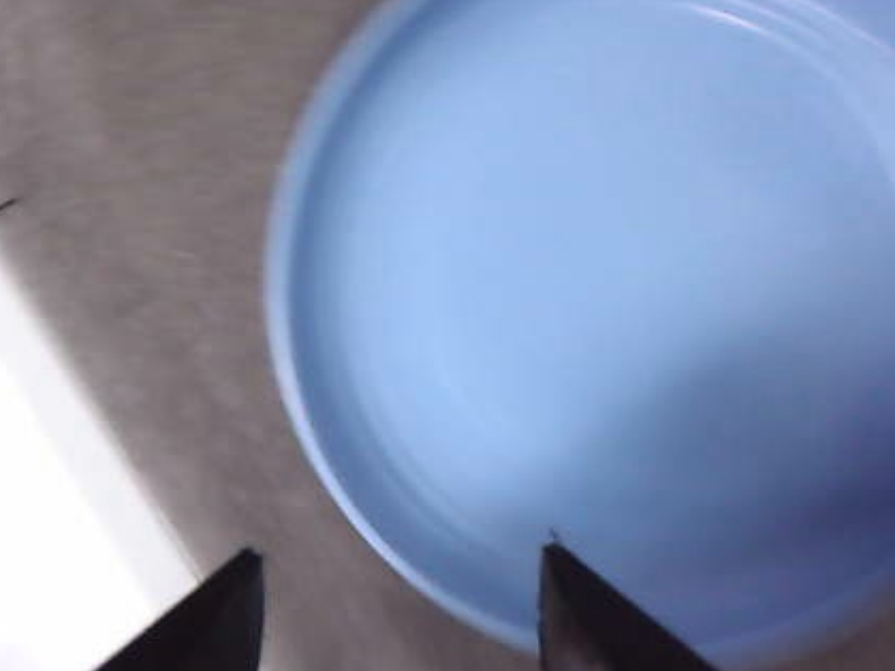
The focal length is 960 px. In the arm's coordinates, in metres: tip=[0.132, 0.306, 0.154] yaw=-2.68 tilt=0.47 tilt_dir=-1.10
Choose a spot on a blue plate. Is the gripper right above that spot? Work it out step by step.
Blue plate: pixel (665, 233)
Going straight down, the gripper lands at: (400, 509)
Error right in the picture ~ 0.071 m
Error up in the picture ~ 0.075 m
Picture right, in the arm's axes = (cos(yaw), sin(yaw)) = (cos(-2.68), sin(-2.68)) = (-0.895, -0.445)
Picture up, in the arm's axes = (-sin(yaw), cos(yaw)) = (0.445, -0.895)
Move = error right * picture right + error up * picture up = 0.071 * (-0.895, -0.445) + 0.075 * (0.445, -0.895) = (-0.030, -0.099) m
Goal = tip + move = (0.132, 0.306) + (-0.030, -0.099) = (0.102, 0.207) m
Length of the move = sqrt((-0.030)**2 + (-0.099)**2) = 0.103 m
Lined up (within 0.02 m)? 0.103 >= 0.02, so no
